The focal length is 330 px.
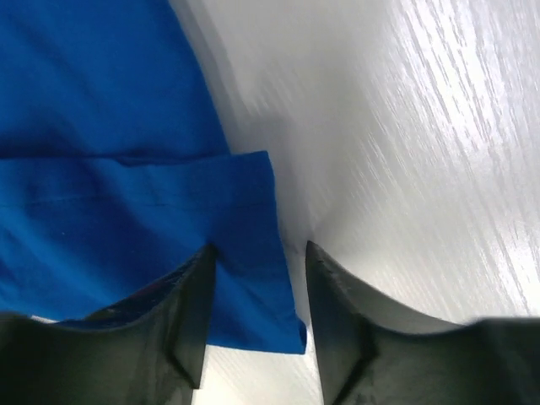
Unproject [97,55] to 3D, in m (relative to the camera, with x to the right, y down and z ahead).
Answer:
(-0.062, -0.054, 0.117)

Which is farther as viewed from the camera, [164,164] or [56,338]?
[164,164]

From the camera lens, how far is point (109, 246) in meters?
0.146

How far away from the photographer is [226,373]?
0.691 feet

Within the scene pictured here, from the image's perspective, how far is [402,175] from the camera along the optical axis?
126 mm

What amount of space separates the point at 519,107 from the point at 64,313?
0.695 feet

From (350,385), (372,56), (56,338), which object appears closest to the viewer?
(56,338)

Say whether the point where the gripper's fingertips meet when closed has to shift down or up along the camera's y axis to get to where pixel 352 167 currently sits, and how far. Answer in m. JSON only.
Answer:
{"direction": "up", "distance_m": 0.035}

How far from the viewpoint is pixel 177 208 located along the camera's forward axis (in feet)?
0.439

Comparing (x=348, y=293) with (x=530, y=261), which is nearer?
(x=348, y=293)

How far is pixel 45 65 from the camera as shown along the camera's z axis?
121 millimetres

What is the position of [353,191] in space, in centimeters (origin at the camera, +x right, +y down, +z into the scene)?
(3.4, -0.6, 13.3)

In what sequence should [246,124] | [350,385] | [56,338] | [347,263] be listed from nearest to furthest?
[56,338]
[350,385]
[246,124]
[347,263]

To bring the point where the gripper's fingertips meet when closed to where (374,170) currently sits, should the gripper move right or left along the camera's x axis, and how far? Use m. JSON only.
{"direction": "right", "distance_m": 0.044}

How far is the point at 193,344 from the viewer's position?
0.329 feet

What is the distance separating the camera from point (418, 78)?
109 millimetres

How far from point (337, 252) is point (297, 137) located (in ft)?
0.184

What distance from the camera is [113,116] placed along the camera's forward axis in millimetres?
126

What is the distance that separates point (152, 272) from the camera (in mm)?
149

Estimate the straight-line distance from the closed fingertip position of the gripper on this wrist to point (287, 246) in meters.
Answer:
0.012

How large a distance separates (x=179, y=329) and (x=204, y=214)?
0.188ft

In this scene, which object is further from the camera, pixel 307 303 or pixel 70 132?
pixel 307 303

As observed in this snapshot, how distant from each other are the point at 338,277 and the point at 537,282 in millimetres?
97

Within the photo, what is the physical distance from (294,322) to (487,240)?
0.289 feet

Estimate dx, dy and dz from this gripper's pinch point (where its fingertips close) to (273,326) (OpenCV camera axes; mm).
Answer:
(6, 37, 6)

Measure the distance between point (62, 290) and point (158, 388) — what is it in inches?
4.81

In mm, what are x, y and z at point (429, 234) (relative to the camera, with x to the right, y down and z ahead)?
(66, 12, 136)
